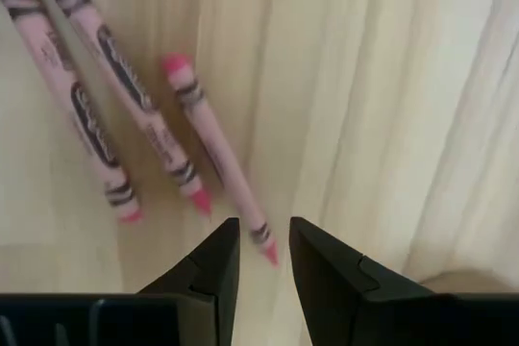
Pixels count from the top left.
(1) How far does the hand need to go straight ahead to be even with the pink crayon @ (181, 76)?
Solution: Approx. 0.011 metres
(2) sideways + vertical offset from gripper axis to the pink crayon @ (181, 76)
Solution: Left 0.030 metres and up 0.050 metres
